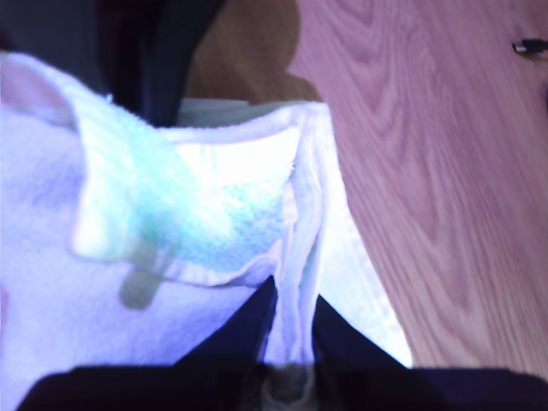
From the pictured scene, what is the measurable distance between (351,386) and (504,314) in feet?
0.536

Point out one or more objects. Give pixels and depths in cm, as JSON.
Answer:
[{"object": "towel", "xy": [172, 215], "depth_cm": 11.9}]

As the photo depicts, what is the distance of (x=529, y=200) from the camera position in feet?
0.751

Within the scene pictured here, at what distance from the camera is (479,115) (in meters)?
0.239

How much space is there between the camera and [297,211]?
0.449ft

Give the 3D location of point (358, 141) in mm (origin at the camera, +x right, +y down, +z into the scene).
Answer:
(39, -33, 194)

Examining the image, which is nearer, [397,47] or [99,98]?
[99,98]

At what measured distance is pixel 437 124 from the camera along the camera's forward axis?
0.221 meters

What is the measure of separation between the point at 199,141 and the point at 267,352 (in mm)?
64

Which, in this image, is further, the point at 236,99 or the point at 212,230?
the point at 236,99

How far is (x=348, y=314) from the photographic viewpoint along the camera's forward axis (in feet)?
0.443

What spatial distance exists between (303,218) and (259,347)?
0.182 ft

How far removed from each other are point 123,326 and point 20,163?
5.8 centimetres

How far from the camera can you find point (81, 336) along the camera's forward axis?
0.361ft

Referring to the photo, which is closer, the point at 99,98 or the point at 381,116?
the point at 99,98

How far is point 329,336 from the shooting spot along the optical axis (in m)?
0.090

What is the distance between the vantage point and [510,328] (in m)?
0.190

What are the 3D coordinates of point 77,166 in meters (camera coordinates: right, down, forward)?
(-0.063, -0.013, 0.121)
